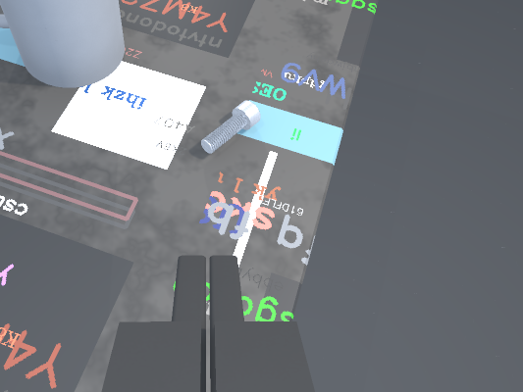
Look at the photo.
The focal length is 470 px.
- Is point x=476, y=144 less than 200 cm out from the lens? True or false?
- true
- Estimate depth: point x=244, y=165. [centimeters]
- 33.6 cm from the camera.
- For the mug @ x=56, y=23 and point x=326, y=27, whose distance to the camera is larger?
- Looks like point x=326, y=27.
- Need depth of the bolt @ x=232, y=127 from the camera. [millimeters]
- 335 mm or so.
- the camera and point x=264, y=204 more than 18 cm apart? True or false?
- true
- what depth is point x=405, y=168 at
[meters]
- Somewhere near 1.472 m.
